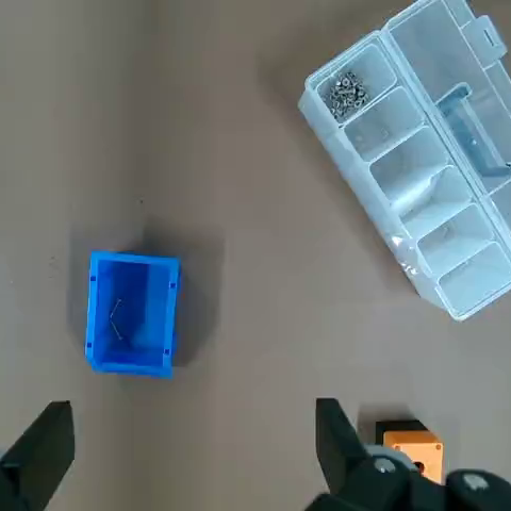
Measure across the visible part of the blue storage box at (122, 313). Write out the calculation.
True span ≈ 11.0 cm
Edges: (89, 311), (174, 317)
Apparent span = √((174 − 89)² + (317 − 311)²) = 85 px
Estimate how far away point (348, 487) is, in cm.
9.0
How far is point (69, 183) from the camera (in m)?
0.590
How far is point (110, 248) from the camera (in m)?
0.600
